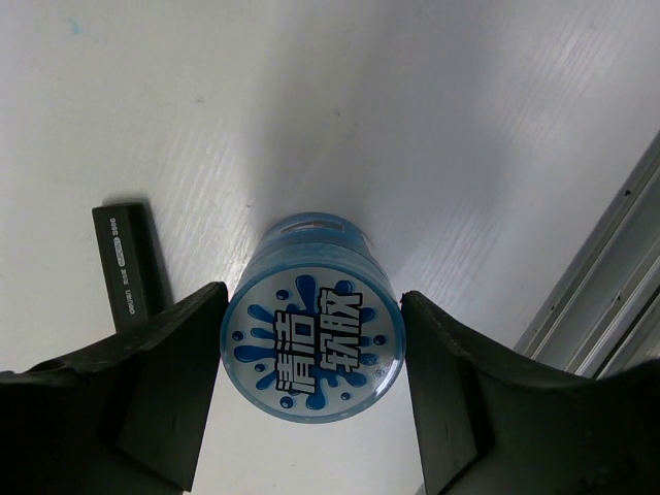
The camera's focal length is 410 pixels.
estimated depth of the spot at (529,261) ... 201 mm
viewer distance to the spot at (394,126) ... 183 mm
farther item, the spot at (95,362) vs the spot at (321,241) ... the spot at (321,241)
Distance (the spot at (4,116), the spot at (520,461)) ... 236 mm
